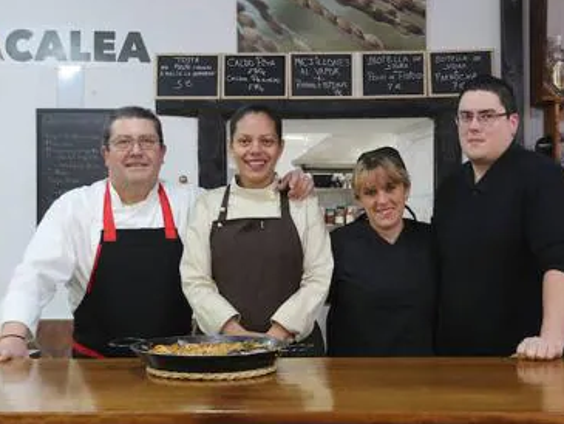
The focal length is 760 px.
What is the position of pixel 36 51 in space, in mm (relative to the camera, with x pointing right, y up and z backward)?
(-1321, 863, -4233)

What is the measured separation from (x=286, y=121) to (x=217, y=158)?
52 centimetres

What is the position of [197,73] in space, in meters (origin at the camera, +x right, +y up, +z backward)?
(-0.45, 0.74, -4.15)

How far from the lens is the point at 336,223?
180 inches

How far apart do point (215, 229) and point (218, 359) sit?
0.85 meters

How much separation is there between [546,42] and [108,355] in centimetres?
269

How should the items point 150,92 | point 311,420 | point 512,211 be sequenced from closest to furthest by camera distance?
point 311,420, point 512,211, point 150,92

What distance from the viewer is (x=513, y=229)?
2.33 m

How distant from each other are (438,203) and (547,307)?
602 millimetres

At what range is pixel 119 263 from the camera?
259cm

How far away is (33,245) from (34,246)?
1 centimetres

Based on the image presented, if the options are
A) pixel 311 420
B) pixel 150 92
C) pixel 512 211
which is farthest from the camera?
pixel 150 92

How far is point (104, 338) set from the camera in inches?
103

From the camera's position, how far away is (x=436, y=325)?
2.50 meters

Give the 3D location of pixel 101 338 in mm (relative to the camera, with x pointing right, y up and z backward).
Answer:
(-605, -424, -2608)

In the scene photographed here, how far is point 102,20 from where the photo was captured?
4208 mm

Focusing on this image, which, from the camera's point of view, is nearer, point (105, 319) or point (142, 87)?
point (105, 319)

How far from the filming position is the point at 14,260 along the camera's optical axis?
14.1ft

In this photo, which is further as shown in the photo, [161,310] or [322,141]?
[322,141]

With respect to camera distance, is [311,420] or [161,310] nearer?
[311,420]

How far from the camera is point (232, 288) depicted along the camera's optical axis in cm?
248

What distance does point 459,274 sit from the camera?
2417mm

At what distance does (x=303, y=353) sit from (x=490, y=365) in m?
0.79
